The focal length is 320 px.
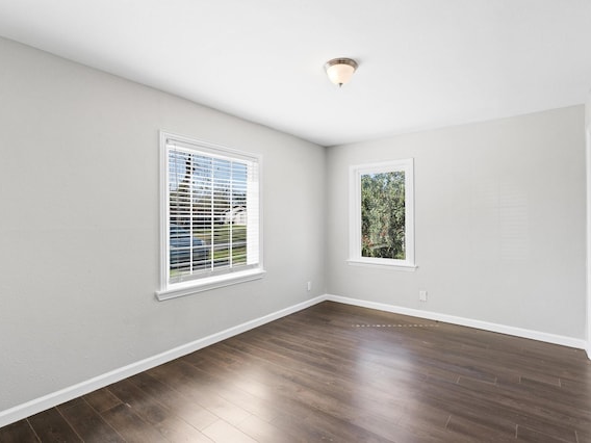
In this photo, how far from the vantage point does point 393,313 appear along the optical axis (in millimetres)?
4416

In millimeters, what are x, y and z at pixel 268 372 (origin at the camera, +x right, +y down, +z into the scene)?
(-226, 1322, 2794)

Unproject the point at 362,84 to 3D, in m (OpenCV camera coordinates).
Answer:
(0.60, -1.22, 2.81)

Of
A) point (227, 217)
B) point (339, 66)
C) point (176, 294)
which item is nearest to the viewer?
point (339, 66)

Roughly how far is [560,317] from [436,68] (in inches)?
115

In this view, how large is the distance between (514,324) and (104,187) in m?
4.39

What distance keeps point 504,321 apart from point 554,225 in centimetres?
122

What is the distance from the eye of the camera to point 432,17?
72.8 inches

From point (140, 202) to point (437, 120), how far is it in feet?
11.0

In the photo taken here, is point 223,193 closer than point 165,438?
No

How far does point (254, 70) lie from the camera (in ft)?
8.47

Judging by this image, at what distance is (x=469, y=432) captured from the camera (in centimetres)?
193

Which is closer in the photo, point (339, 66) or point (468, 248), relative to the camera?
point (339, 66)

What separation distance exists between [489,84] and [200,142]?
2.81m

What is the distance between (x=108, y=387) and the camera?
8.51 feet

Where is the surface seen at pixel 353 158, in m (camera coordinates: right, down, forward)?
(0.90, -0.98, 4.90)

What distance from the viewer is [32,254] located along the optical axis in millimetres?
2284

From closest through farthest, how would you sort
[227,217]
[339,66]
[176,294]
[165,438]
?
[165,438]
[339,66]
[176,294]
[227,217]

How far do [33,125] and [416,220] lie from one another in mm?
4051

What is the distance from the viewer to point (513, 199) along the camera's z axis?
11.6 ft

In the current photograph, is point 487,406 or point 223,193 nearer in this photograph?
point 487,406

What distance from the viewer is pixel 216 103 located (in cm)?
331

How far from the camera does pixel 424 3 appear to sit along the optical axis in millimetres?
1735
